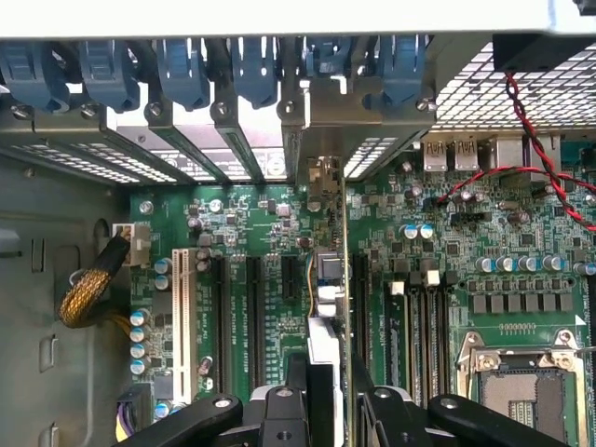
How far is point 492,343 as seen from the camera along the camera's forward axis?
21.8 cm

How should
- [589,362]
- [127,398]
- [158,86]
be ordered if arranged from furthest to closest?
[589,362]
[127,398]
[158,86]

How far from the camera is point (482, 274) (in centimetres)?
21.9

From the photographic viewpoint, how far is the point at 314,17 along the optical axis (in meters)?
0.071

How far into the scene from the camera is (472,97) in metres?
0.143

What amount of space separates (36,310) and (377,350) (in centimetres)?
17.4

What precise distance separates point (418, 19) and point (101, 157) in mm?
129

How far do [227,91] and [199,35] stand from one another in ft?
0.119

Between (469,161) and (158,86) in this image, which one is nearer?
(158,86)

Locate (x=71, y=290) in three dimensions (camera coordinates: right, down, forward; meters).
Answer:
(-0.093, 0.026, 0.150)

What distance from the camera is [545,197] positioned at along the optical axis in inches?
8.72

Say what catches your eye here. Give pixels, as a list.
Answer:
- gpu [325, 279]

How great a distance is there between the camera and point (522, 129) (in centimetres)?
18.7

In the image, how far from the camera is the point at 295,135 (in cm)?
12.3

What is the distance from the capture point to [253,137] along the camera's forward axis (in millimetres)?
128

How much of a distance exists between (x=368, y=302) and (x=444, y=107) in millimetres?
116

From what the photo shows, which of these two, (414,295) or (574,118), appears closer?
(574,118)

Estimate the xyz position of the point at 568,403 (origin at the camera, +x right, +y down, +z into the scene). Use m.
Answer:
(0.162, 0.105, 0.216)
